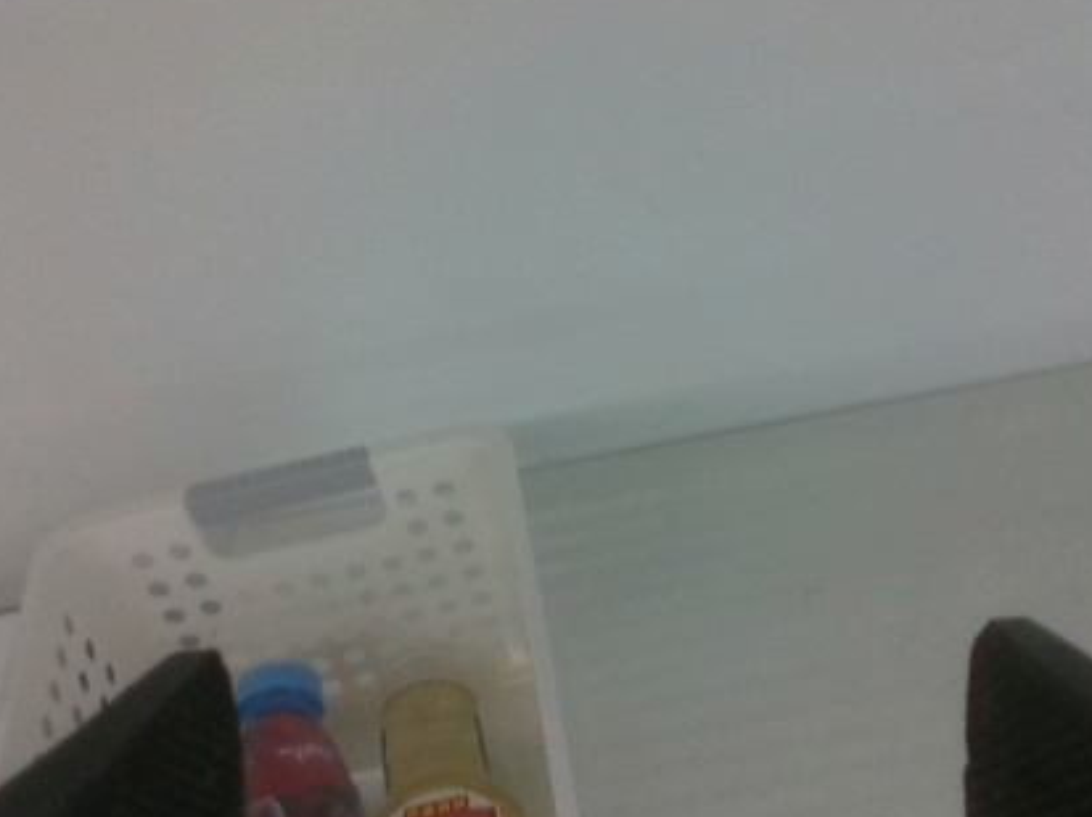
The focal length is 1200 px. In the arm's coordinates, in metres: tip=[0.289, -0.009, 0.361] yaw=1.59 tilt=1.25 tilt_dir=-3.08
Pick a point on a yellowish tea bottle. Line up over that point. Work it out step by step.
Yellowish tea bottle: at (437, 786)
Spot straight below the gripper: below the picture
Offset right in the picture ≈ -0.098 m
Offset up in the picture ≈ 0.182 m
Picture right, in the arm's axes = (cos(yaw), sin(yaw)) = (cos(1.59), sin(1.59)) = (-0.019, 1.000)
Picture up, in the arm's axes = (-sin(yaw), cos(yaw)) = (-1.000, -0.019)
Move = offset right × picture right + offset up × picture up = -0.098 × (-0.019, 1.000) + 0.182 × (-1.000, -0.019) = (-0.180, -0.101) m
Goal = tip + move = (0.289, -0.009) + (-0.180, -0.101) = (0.109, -0.110) m
Distance to move = √((-0.180)² + (-0.101)²) = 0.206 m
Lined up before the move (within 0.02 m)? 0.206 ≥ 0.02, so no
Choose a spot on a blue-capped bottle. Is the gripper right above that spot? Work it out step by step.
Blue-capped bottle: at (294, 773)
Spot straight below the gripper: below the picture
Offset right in the picture ≈ -0.136 m
Offset up in the picture ≈ 0.166 m
Picture right, in the arm's axes = (cos(yaw), sin(yaw)) = (cos(1.59), sin(1.59)) = (-0.019, 1.000)
Picture up, in the arm's axes = (-sin(yaw), cos(yaw)) = (-1.000, -0.019)
Move = offset right × picture right + offset up × picture up = -0.136 × (-0.019, 1.000) + 0.166 × (-1.000, -0.019) = (-0.163, -0.139) m
Goal = tip + move = (0.289, -0.009) + (-0.163, -0.139) = (0.126, -0.148) m
Distance to move = √((-0.163)² + (-0.139)²) = 0.214 m
Lined up (within 0.02 m)? 0.214 ≥ 0.02, so no
